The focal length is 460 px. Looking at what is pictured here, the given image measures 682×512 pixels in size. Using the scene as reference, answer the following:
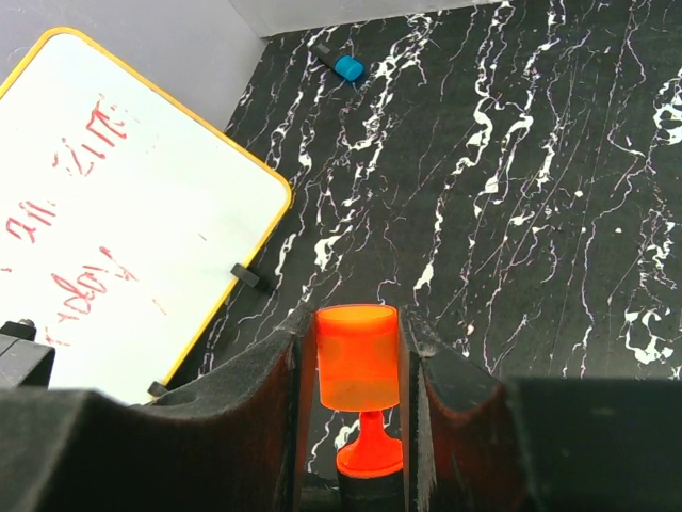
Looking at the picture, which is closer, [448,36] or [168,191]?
[168,191]

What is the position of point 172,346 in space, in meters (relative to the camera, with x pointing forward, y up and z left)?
(0.504, -0.096, 0.178)

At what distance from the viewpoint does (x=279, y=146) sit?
619 millimetres

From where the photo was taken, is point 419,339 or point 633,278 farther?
point 633,278

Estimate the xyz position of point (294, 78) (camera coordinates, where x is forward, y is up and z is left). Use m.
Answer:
(0.670, 0.254, 0.065)

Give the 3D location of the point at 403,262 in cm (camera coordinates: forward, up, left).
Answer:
(45.0, -0.7, -6.2)

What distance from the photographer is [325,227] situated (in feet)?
1.706

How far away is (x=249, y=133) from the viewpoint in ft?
2.177

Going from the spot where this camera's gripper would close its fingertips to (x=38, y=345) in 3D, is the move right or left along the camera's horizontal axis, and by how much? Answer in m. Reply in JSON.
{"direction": "left", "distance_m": 0.095}

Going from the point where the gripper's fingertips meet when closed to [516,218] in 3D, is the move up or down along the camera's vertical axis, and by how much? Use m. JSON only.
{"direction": "up", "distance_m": 0.054}

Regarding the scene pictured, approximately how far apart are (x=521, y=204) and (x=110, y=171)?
0.402 m

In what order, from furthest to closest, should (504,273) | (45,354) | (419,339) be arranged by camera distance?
(504,273) > (45,354) > (419,339)

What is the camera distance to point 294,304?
0.495m

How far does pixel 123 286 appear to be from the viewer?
490 millimetres

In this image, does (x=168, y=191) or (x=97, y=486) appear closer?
(x=97, y=486)

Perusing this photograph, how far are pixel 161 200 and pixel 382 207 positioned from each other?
228 millimetres

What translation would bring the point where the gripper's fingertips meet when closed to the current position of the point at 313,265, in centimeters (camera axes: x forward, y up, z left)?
(35.6, 0.9, 3.4)

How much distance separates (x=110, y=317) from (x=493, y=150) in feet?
1.389

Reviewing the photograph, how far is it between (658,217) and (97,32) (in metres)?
0.650

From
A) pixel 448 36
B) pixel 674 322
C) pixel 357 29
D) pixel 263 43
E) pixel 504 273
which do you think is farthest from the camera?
pixel 263 43

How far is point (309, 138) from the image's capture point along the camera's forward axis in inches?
23.51

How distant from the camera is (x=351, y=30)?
65.3cm

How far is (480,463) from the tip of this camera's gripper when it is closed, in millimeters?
107

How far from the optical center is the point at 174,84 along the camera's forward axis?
0.680 meters

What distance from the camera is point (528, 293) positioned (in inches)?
14.81

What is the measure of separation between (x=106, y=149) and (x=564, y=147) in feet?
1.457

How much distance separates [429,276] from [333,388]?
0.300 meters
